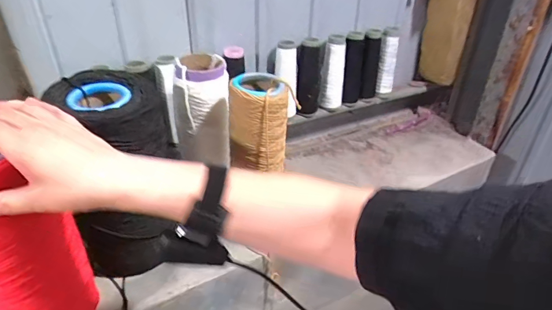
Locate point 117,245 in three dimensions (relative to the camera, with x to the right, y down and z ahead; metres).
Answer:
(-0.229, 0.131, 0.539)

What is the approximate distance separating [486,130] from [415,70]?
251 millimetres

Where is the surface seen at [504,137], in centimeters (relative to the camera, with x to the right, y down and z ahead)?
(69.1, -5.3, 112.6)

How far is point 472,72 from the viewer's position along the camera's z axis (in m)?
1.016

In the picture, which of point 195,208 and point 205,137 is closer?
point 195,208

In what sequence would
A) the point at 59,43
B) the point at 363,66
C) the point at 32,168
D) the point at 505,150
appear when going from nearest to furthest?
the point at 32,168
the point at 59,43
the point at 363,66
the point at 505,150

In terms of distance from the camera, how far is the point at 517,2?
0.850 meters

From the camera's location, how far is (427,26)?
37.12 inches

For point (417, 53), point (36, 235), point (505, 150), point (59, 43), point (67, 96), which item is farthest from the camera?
point (505, 150)

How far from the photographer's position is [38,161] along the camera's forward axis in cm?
30.0

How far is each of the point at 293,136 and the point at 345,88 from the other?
180mm

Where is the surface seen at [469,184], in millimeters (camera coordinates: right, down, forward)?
(470, 71, 904)

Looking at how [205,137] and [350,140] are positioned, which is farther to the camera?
[350,140]

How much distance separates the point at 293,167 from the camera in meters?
0.867

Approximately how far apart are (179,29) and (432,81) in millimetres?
723

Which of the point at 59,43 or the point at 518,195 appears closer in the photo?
the point at 518,195

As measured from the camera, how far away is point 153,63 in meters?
0.651

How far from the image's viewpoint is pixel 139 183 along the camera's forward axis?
32.3 cm

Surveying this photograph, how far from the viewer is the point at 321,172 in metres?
0.866

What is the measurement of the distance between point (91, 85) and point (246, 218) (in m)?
0.305

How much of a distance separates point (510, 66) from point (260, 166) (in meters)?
0.732

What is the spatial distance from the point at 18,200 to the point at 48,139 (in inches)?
2.19

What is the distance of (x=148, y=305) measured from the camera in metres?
0.561
